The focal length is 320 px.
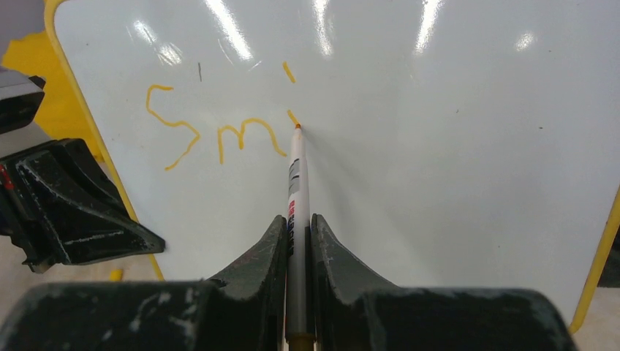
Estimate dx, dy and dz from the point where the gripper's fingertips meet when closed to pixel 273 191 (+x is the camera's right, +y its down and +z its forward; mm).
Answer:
(-22, -10, 80)

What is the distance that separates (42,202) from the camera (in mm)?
246

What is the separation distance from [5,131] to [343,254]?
293 mm

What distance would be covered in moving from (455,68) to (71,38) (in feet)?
0.782

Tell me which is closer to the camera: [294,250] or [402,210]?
[294,250]

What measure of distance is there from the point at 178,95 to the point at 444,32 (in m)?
0.164

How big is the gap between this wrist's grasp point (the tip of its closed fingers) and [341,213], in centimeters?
8.1

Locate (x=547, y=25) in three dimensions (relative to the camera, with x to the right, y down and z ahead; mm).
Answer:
(115, -73, 150)

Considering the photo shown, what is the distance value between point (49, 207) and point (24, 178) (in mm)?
27

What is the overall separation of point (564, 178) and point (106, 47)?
29.2 centimetres

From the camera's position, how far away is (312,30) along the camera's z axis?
0.173m

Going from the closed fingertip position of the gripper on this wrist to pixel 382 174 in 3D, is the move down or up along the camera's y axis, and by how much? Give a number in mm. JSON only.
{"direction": "up", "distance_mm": 23}

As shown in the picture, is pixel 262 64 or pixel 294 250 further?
pixel 262 64

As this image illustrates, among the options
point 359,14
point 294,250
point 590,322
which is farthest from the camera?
point 590,322

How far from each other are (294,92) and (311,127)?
24 mm

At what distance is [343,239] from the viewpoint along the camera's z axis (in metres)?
0.236

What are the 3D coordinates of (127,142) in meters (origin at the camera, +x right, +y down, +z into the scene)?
(-0.137, -0.026, 0.235)

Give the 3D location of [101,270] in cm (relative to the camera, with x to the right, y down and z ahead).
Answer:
(-25.3, 11.2, 37.9)

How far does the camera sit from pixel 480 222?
20.5 cm

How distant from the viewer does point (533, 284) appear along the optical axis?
0.714ft

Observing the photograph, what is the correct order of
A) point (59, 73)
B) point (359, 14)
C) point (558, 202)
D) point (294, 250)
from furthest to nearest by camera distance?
point (59, 73) → point (558, 202) → point (359, 14) → point (294, 250)

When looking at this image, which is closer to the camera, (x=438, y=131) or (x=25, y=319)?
(x=25, y=319)

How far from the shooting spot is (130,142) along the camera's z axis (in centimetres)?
23.4

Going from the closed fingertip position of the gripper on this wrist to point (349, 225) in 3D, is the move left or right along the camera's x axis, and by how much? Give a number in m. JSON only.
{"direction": "right", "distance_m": 0.033}

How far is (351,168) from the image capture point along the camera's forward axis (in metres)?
0.207

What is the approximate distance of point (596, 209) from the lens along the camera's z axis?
0.184 metres

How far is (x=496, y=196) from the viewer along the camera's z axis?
0.194 m
